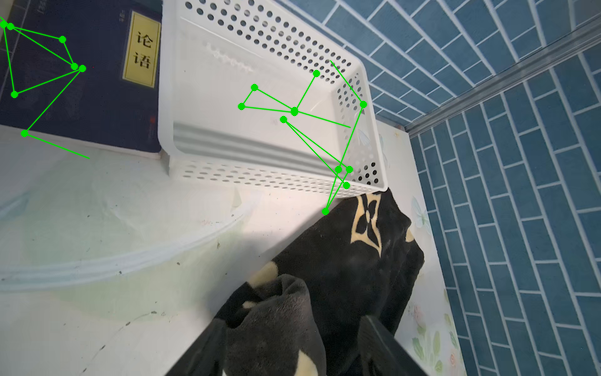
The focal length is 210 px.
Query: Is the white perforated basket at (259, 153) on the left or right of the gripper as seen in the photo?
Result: left
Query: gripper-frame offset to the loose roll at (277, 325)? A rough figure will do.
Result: left: 17 mm, down: 99 mm, forward: 59 mm
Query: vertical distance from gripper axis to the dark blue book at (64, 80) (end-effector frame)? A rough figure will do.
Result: up: 89 mm
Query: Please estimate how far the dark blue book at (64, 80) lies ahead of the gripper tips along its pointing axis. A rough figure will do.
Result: 174 mm
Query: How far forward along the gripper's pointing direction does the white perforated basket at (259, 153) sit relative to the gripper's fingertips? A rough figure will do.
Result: 250 mm
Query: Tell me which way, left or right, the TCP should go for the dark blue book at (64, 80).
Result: left
